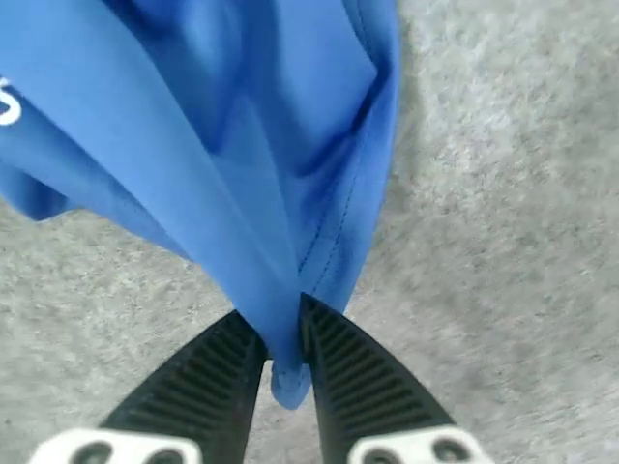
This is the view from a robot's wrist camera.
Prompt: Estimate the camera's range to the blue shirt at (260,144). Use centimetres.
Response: From where the picture was taken, the blue shirt at (260,144) is about 14.9 cm away.

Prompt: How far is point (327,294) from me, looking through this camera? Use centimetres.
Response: From the viewpoint of this photo, point (327,294) is 16.0 cm away.

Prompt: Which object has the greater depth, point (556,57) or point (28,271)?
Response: Comparing how far point (556,57) and point (28,271) are from the camera, the farther is point (28,271).

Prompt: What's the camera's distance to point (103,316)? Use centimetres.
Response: Seen from the camera, point (103,316) lies at a depth of 18.8 cm.

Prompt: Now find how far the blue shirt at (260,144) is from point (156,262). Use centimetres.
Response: distance from point (156,262) to the blue shirt at (260,144) is roughly 6.9 cm

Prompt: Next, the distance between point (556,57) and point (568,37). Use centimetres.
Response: A string stretched from point (556,57) to point (568,37) would measure 0.7 cm.

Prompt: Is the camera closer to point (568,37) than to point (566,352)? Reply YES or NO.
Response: YES

